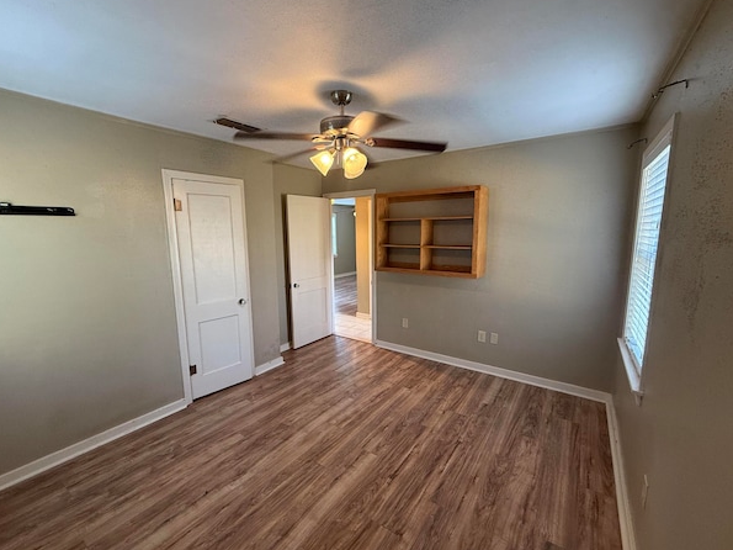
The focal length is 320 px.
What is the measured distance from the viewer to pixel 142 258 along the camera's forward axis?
8.36 feet

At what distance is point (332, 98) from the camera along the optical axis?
6.59 feet

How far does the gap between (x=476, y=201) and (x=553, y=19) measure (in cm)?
196

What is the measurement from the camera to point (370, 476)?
2.09 metres

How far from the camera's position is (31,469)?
6.79 feet

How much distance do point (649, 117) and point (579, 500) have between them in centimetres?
263

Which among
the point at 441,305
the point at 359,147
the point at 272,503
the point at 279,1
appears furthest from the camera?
the point at 441,305

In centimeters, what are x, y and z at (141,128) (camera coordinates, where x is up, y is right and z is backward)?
(116, -179, -249)

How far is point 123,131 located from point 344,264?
8349 millimetres

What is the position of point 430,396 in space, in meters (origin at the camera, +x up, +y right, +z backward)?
(-1.18, 0.62, -3.10)

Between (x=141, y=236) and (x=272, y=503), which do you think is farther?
(x=141, y=236)

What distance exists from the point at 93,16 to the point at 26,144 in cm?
128

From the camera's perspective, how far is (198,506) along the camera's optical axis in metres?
1.86

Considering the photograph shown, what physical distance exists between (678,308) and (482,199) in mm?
2155

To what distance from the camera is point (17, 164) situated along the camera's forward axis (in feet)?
6.39

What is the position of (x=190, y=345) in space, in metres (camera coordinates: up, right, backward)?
(-0.66, -1.64, -2.92)

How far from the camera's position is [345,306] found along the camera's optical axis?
661 cm

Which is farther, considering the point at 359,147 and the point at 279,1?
the point at 359,147

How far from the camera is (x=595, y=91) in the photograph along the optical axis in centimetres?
205

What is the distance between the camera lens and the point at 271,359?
3.72 meters

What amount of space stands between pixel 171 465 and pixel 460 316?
3000 mm

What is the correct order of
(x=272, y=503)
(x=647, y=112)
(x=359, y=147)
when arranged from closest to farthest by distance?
(x=272, y=503)
(x=647, y=112)
(x=359, y=147)

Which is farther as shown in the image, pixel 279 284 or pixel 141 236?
pixel 279 284
